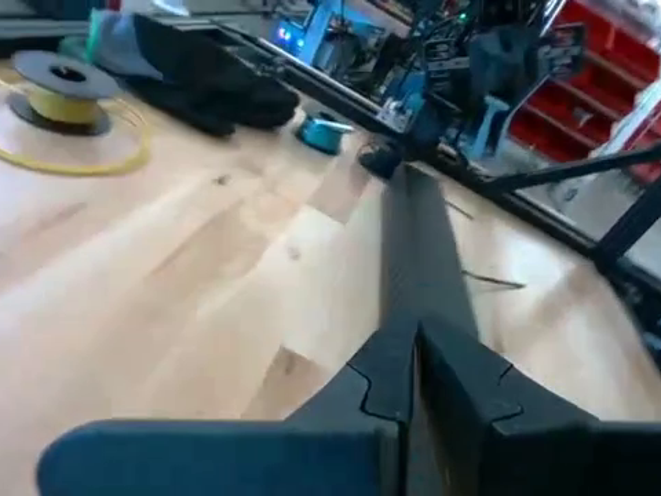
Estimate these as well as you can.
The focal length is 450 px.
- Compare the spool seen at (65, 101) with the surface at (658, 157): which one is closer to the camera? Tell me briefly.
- That would be the spool seen at (65, 101).
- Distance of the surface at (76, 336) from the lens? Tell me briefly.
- Roughly 22.8 cm.
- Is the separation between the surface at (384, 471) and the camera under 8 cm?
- yes
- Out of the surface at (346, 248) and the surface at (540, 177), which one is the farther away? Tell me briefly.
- The surface at (540, 177) is further away.
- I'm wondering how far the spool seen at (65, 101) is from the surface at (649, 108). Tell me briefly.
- My estimate is 475.7 cm.
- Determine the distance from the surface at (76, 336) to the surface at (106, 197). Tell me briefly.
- Estimated: 12.1 cm.
